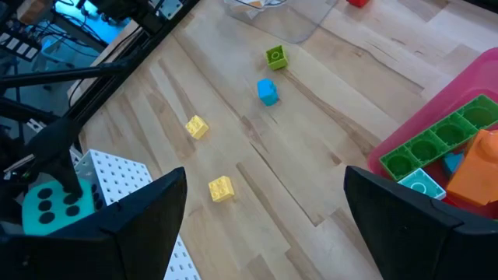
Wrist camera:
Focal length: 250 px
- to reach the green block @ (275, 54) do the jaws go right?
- Yes.
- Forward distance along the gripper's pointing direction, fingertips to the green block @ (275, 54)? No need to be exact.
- Around 37 centimeters to go.
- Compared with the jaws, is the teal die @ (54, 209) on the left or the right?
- I'd say left.
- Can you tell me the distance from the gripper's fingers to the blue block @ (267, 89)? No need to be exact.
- The blue block @ (267, 89) is 32 centimeters away.
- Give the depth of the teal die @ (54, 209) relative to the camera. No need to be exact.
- Somewhere near 34 centimeters.
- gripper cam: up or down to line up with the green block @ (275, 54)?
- Shift up, then it points at the green block @ (275, 54).
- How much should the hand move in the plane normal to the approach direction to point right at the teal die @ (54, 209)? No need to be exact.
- To center the teal die @ (54, 209) on the tool axis, the gripper moves 27 centimeters left and 15 centimeters down.
